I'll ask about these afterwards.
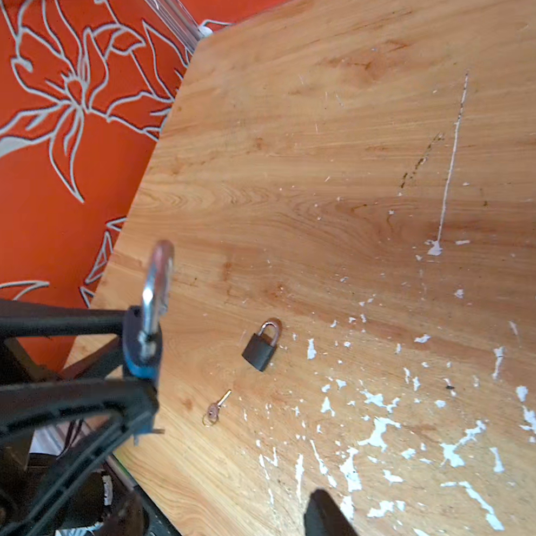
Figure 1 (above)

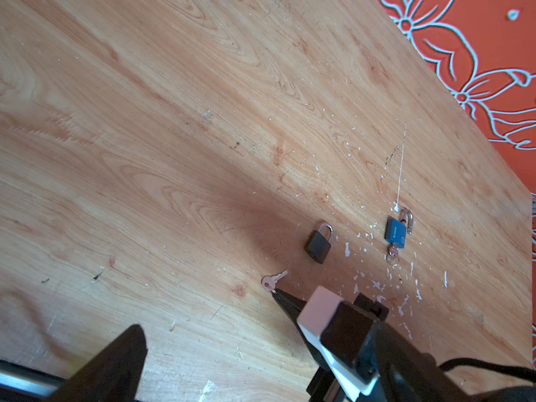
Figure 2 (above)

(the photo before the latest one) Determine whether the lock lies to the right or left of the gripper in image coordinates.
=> Left.
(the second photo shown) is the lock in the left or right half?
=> Right.
